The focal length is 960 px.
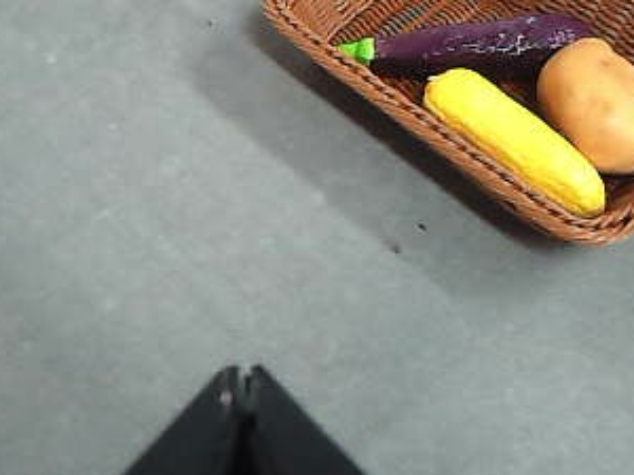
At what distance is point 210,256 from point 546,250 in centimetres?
21.2

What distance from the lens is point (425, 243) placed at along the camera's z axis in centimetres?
61.9

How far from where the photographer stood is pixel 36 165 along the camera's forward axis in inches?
25.87

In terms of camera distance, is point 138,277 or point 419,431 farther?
point 138,277

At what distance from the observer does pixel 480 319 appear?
590mm

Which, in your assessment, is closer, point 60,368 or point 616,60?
point 60,368

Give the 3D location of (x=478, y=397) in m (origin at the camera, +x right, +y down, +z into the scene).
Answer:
(0.092, 0.092, 0.563)

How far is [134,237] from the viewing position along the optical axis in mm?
623

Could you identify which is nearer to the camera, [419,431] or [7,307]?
[419,431]

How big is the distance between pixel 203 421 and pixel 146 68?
2.050 ft

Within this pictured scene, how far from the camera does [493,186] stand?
0.583m

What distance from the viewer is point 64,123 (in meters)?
0.679

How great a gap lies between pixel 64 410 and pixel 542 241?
31.2 cm

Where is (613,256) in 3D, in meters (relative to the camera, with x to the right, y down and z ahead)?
(0.183, 0.011, 0.614)

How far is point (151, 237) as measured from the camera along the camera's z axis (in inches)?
24.54

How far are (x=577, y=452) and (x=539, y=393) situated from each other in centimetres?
3.8

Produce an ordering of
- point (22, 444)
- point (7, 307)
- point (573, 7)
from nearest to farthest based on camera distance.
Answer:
1. point (22, 444)
2. point (7, 307)
3. point (573, 7)

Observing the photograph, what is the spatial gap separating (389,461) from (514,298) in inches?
5.14

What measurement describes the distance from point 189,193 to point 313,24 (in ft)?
0.535

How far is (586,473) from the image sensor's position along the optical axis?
1.771 feet

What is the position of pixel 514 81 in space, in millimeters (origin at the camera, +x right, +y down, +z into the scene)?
(137, -110, 680)

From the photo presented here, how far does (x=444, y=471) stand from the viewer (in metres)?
0.540

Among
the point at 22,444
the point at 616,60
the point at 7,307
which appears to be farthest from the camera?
the point at 616,60
